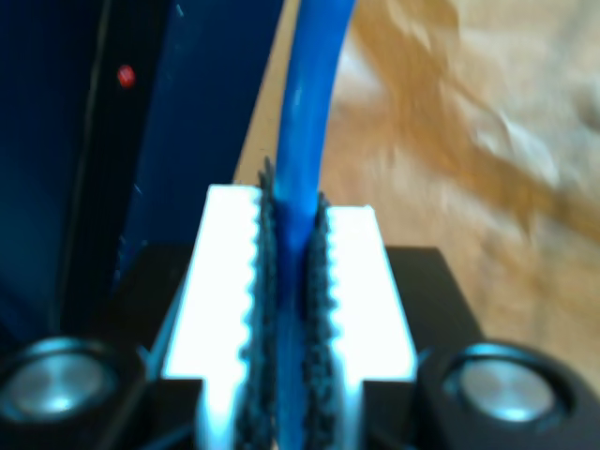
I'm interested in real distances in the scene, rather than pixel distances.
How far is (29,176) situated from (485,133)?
0.338 m

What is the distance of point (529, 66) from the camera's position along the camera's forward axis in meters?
0.179

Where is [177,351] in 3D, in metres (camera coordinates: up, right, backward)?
(-0.016, -0.016, -0.072)

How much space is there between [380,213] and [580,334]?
3.26 inches

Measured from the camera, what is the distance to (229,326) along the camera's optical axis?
0.250 feet

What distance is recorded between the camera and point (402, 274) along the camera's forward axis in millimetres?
92

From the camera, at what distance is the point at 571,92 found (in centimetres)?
17.5

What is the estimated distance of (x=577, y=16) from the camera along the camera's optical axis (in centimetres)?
16.8

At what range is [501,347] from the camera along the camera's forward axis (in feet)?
0.224

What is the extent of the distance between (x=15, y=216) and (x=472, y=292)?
0.361 metres

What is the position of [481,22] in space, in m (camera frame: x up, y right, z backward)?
(0.064, 0.055, -0.182)

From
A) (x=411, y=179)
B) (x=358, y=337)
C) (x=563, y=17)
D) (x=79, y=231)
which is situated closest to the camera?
(x=358, y=337)

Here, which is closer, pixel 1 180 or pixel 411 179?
pixel 411 179

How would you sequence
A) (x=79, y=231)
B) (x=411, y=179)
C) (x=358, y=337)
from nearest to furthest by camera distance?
(x=358, y=337) → (x=411, y=179) → (x=79, y=231)

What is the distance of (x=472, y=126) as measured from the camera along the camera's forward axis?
19.5cm

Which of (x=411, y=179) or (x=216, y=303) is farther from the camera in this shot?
(x=411, y=179)

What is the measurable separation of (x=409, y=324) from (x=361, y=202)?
0.153 meters

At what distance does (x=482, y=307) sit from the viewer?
21.4 cm

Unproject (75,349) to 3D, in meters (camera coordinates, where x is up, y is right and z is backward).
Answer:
(-0.015, -0.027, -0.066)

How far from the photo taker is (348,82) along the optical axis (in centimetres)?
21.7

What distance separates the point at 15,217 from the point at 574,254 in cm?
39.6

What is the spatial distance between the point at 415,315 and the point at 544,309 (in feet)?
0.456
